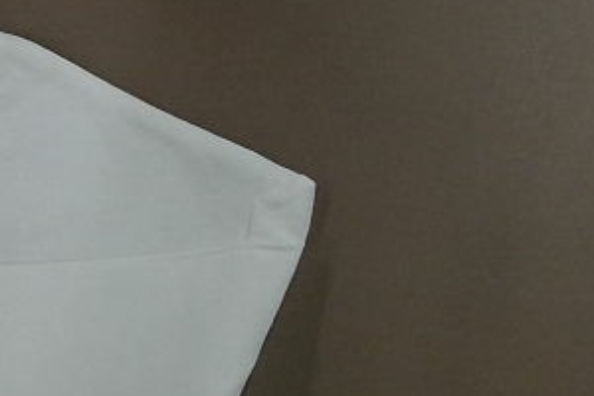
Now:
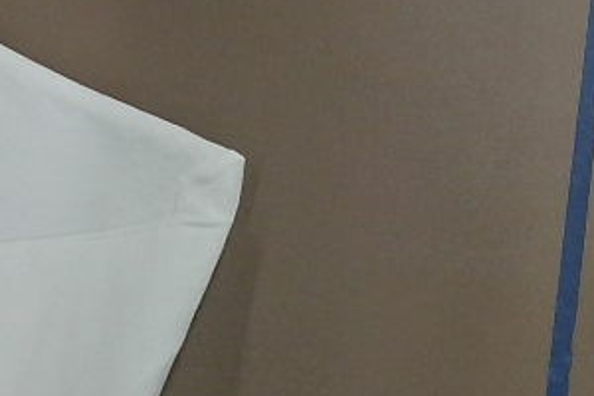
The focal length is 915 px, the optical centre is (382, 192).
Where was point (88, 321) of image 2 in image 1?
[163, 339]
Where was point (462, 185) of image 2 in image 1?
[527, 213]
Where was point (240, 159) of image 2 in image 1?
[311, 184]
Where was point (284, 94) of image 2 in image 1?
[353, 121]
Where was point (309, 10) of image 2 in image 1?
[379, 40]
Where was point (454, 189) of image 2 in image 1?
[519, 217]
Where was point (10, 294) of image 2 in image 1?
[89, 310]
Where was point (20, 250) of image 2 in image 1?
[98, 268]
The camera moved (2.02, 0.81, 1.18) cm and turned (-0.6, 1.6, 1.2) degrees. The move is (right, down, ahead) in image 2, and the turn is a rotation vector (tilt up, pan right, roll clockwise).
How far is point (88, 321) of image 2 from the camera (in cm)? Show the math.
Match in image 1: (163, 339)
Lens distortion: small
Without the rotation = (163, 339) rotated by (0.6, -1.6, -1.2) degrees = (139, 335)
Disparity in x = 139 - 88 = 51 px
Pixels from centre = 139 - 382 = -243 px
Depth = (focal length · move right - pixels from centre · move ahead) / disparity = (915 · 2.02 - (-243) · 1.18) / 51 = (1848.3 - (-286.74)) / 51 = 2135.04 / 51 = 41.9 cm
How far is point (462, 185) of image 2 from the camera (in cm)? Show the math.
Match in image 1: (527, 213)
Lens distortion: small
Without the rotation = (527, 213) rotated by (0.6, -1.6, -1.2) degrees = (501, 201)
Disparity in x = 501 - 462 = 39 px
Pixels from centre = 501 - 382 = 119 px
Depth = (focal length · move right - pixels from centre · move ahead) / disparity = (915 · 2.02 - 119 · 1.18) / 39 = (1848.3 - 140.42) / 39 = 1707.88 / 39 = 43.8 cm
